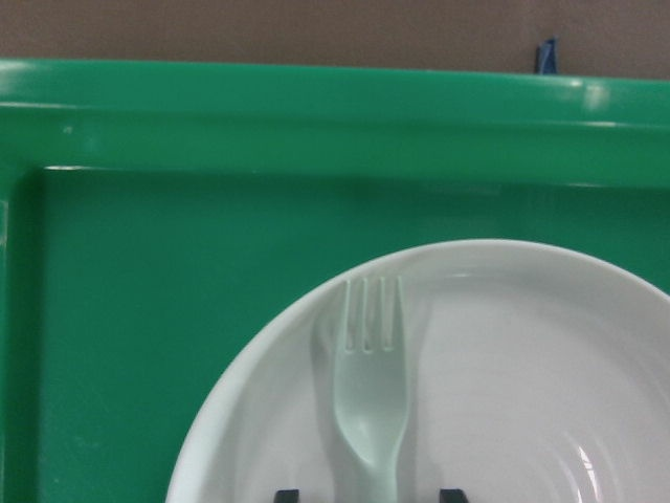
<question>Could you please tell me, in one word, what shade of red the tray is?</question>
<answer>Green</answer>
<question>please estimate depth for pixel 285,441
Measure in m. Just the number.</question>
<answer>0.155</answer>
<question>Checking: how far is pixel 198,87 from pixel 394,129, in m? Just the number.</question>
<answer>0.053</answer>
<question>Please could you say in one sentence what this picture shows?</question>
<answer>The picture shows a close view of a pale fork resting on a white plate inside a green tray.</answer>
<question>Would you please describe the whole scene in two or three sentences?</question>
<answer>A pale fork lies with its tines pointing up the image on a round white plate, which sits in a green tray. Beyond the tray's rim is a brownish surface, with a small dark blue object partly visible near the top right. Two dark tips, likely the gripper's, show at the bottom edge.</answer>
